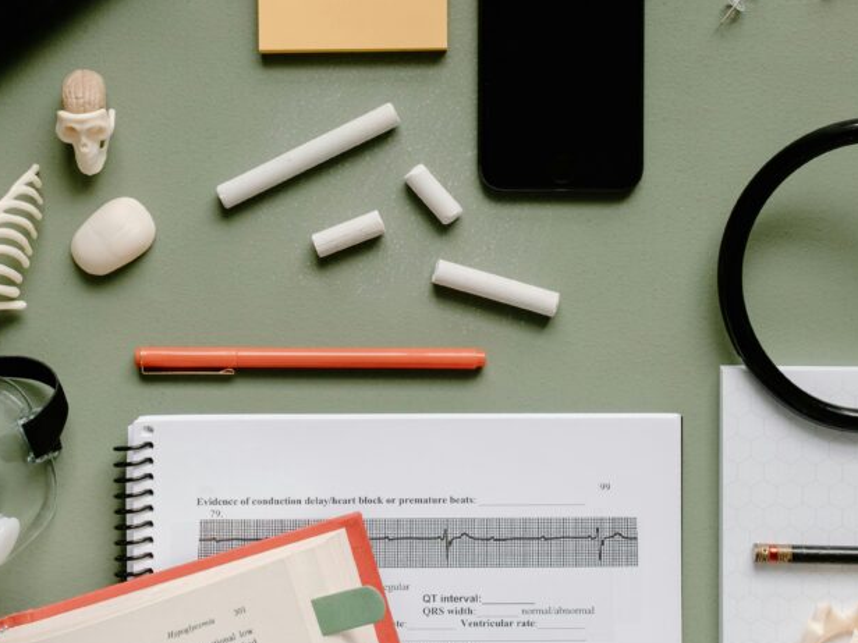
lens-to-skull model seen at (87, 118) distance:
77 cm
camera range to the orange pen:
77 cm
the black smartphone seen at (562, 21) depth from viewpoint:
77 cm
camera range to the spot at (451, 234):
78 cm
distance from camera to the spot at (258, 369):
78 cm
